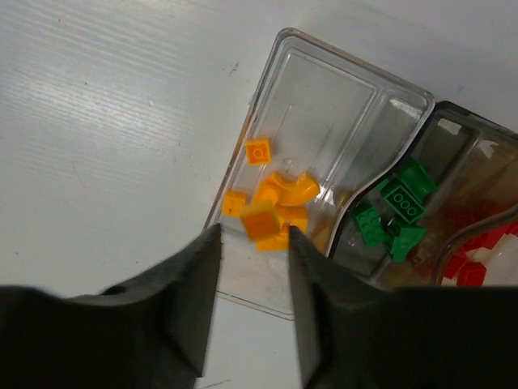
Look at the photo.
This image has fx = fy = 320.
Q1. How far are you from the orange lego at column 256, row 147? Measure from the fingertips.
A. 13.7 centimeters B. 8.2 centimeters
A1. B.

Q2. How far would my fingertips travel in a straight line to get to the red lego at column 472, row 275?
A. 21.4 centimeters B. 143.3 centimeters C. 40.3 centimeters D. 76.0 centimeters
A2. A.

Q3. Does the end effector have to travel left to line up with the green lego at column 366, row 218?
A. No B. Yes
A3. A.

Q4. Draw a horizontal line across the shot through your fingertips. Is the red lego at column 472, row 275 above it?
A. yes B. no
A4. B.

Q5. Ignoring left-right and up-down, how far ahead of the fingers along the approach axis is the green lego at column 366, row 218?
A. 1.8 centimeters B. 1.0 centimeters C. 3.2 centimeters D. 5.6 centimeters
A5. D.

